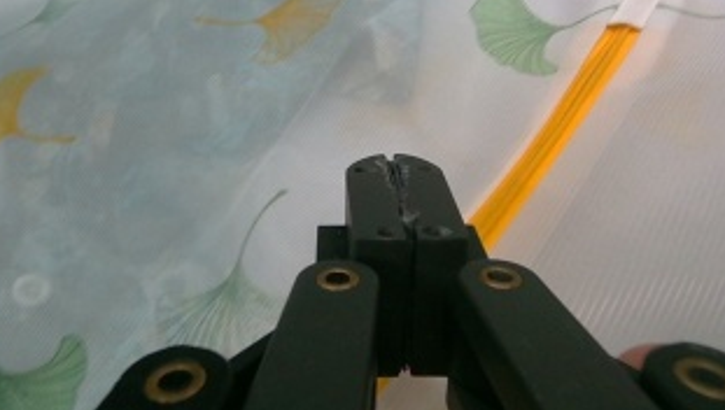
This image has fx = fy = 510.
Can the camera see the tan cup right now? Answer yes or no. No.
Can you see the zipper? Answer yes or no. Yes.
